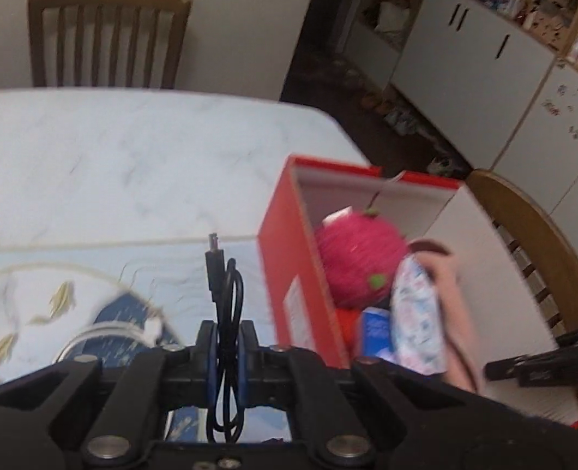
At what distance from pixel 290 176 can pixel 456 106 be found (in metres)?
2.068

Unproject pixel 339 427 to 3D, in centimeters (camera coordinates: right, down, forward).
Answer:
(1.0, 3.4, 6.8)

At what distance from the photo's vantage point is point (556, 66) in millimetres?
1453

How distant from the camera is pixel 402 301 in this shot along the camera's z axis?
28.8 cm

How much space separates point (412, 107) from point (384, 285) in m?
2.388

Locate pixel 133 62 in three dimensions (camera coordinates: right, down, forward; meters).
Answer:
(-0.427, -0.492, 1.021)

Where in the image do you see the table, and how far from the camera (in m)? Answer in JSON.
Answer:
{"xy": [21, 168], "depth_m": 0.368}

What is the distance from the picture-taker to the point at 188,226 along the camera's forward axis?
0.390 metres

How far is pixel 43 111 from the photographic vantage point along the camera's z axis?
44.2 centimetres

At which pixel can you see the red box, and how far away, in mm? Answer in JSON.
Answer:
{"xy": [283, 245], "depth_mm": 326}

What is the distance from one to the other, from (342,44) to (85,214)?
291.8 centimetres

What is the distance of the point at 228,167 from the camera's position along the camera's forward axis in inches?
18.54

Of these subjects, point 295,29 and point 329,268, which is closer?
point 329,268

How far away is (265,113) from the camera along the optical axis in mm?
581

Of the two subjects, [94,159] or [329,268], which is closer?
[329,268]

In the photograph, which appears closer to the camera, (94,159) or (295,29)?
(94,159)

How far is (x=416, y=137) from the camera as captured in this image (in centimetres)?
238.6

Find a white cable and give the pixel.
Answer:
(108, 332)

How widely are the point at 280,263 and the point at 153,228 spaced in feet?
0.429

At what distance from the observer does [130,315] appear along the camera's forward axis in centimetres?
30.6
